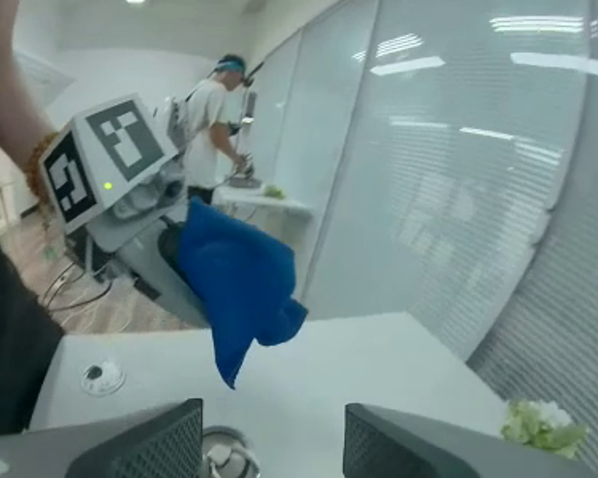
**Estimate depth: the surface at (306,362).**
367 mm.

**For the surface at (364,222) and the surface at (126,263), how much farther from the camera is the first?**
About 1074 mm.

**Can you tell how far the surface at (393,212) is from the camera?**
1066 mm, roughly.

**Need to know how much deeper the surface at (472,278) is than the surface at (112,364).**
Depth difference is 462 mm.

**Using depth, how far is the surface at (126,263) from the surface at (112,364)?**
It's about 228 mm.

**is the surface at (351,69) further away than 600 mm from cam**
yes

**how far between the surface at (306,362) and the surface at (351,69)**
That's roughly 1614 mm.

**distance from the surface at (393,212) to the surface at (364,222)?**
About 186 mm.

